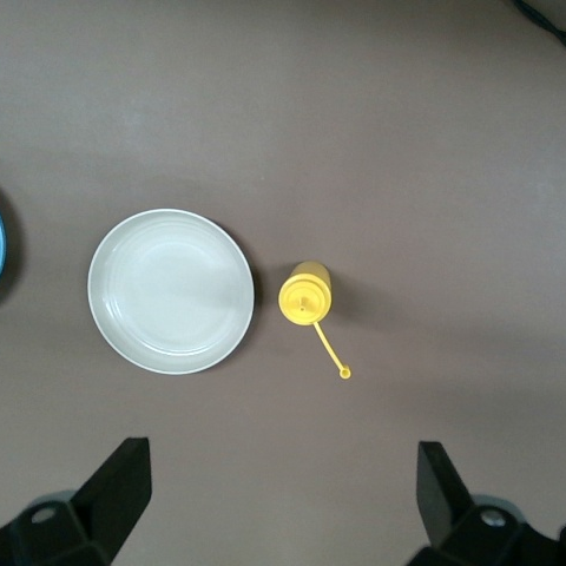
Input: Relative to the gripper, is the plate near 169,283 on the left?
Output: yes
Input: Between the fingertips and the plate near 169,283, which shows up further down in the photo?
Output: the fingertips
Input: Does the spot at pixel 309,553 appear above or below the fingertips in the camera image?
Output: below
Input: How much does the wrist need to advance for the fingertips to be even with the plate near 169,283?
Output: approx. 395 mm
